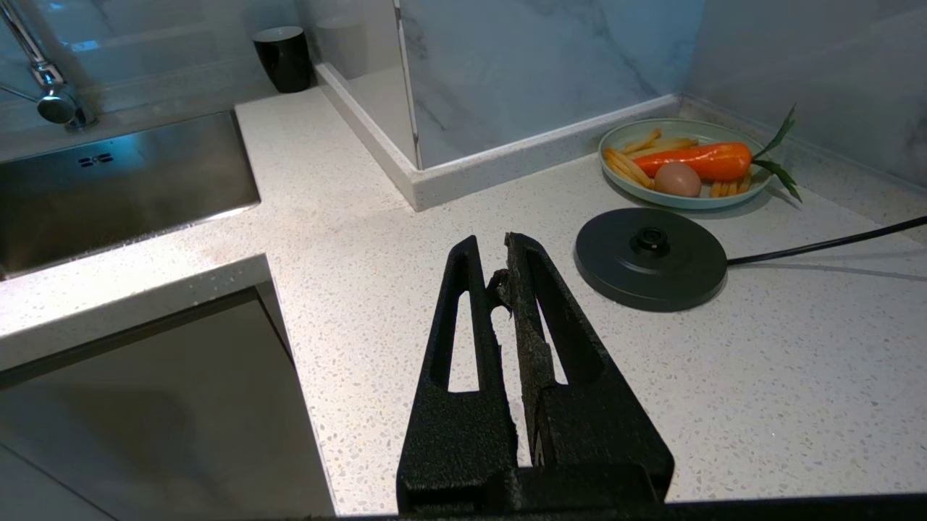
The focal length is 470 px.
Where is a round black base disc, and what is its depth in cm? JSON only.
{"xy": [652, 259], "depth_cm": 42.5}
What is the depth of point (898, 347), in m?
0.36
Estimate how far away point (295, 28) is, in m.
0.83
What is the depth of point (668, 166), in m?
0.51
